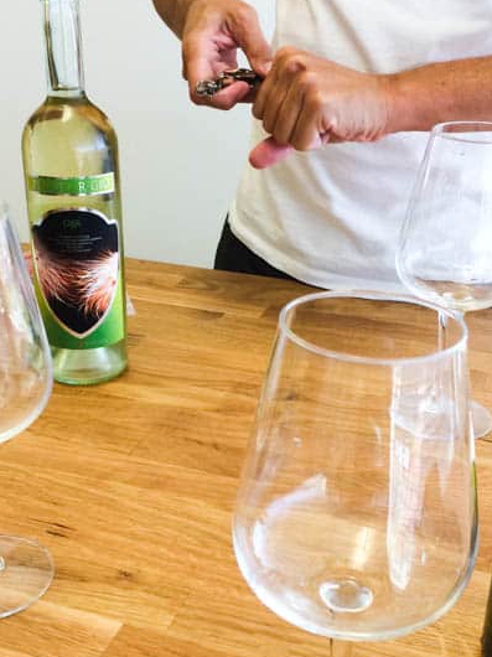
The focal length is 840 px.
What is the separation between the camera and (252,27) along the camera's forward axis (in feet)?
3.01

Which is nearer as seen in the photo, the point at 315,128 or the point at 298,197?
the point at 315,128

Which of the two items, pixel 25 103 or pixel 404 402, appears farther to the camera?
pixel 25 103

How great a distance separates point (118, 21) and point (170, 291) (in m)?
1.23

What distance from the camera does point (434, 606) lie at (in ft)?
1.10

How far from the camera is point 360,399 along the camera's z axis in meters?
0.30

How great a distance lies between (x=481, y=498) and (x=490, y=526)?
0.03 m

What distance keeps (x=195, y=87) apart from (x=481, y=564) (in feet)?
1.82

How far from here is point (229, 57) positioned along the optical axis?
965mm

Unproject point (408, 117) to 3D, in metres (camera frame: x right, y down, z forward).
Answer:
(0.16, -0.20, 0.82)

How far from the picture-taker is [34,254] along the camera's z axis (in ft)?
2.18

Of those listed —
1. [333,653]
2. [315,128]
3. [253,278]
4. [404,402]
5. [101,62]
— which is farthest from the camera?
[101,62]

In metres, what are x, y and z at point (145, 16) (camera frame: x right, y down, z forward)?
(-0.23, -0.71, 1.91)

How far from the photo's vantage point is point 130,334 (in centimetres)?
82

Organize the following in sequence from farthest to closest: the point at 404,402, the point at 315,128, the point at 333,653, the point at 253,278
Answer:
the point at 253,278 → the point at 315,128 → the point at 333,653 → the point at 404,402

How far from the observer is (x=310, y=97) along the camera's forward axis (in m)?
0.78

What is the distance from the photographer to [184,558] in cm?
52

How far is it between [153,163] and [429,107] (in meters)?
1.30

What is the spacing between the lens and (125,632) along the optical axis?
459mm

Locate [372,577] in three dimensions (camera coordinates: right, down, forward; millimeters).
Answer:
(51, 101, 339)

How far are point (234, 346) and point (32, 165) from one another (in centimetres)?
24

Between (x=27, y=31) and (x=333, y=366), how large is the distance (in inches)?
77.2
